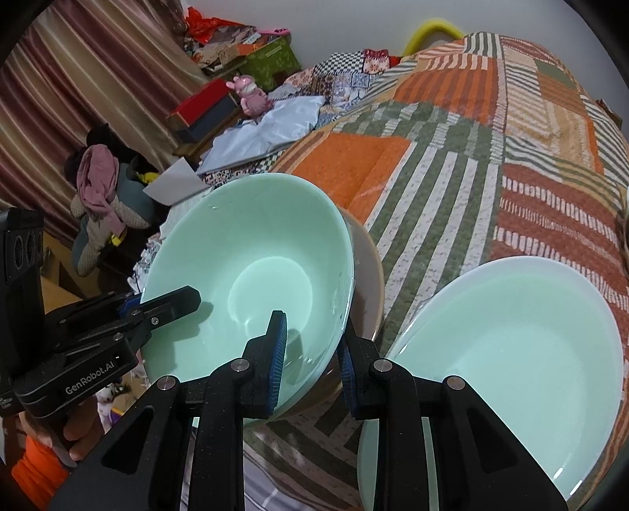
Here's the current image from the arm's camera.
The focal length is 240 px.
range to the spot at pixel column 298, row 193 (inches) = 5.3
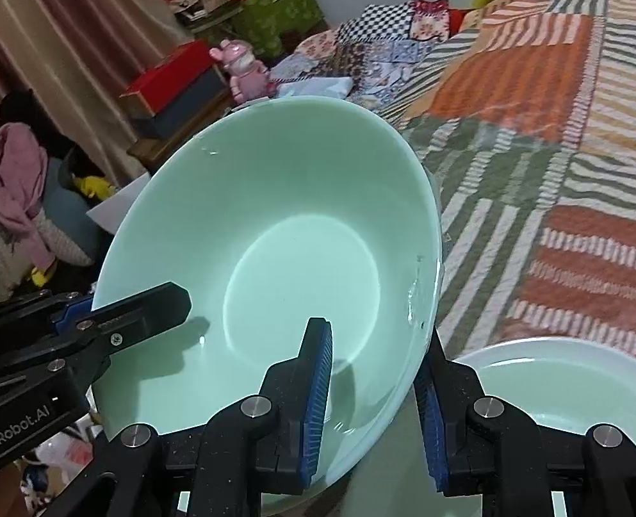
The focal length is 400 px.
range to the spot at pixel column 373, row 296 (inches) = 5.6
